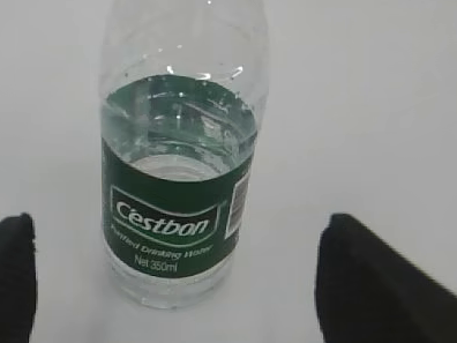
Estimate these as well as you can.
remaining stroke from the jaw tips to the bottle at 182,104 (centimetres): 6.6
